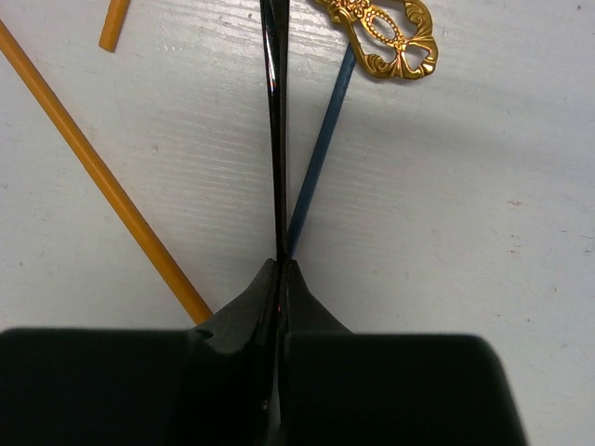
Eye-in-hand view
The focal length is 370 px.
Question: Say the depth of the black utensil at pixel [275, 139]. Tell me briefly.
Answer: Somewhere near 135 mm.

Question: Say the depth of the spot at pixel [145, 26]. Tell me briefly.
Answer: Somewhere near 124 mm.

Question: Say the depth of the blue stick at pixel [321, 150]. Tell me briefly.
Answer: Somewhere near 138 mm.

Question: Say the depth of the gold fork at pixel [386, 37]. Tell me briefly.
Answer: Somewhere near 123 mm.

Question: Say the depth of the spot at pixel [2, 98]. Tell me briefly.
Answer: Somewhere near 133 mm.

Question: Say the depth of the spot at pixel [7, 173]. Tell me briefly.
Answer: Somewhere near 143 mm.

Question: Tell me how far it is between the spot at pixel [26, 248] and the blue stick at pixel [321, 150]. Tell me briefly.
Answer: Approximately 132 mm.

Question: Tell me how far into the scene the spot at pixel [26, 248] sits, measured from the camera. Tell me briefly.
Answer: Close to 154 mm.

